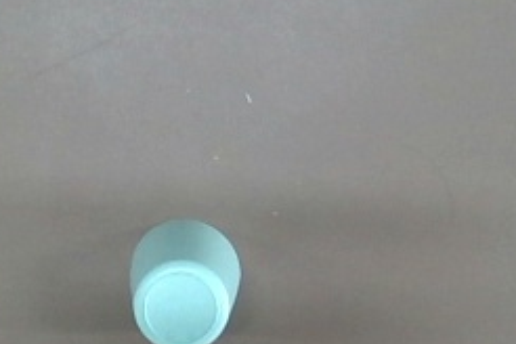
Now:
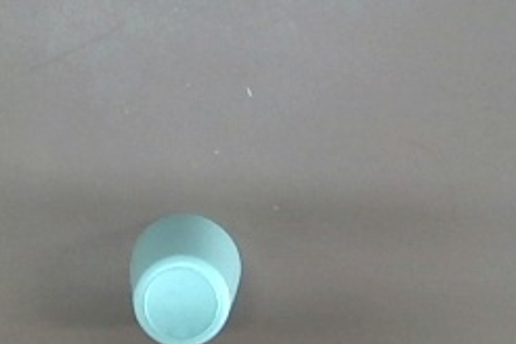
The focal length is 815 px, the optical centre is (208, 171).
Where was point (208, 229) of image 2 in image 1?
[208, 234]
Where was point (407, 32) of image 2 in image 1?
[406, 39]
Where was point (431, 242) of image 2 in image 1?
[429, 247]
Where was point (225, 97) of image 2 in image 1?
[225, 103]
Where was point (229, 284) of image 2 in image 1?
[229, 289]
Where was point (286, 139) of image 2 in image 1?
[285, 145]
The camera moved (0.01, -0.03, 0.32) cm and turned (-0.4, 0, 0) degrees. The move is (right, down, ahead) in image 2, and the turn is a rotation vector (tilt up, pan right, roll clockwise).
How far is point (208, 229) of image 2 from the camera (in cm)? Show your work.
Same point in image 1: (208, 234)
Lens distortion: small
Without the rotation = (208, 234) rotated by (0.4, 0, 0) degrees = (208, 228)
Disparity in y = 228 − 229 = -1 px, too small to triangulate
Depth by eye ≈ 53.4 cm
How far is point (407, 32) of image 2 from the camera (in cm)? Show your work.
Same point in image 1: (406, 39)
Lens distortion: small
Without the rotation = (406, 39) rotated by (0.4, 0, 0) degrees = (406, 33)
Disparity in x = 406 − 407 = -1 px, too small to triangulate
Depth by eye ≈ 53.5 cm
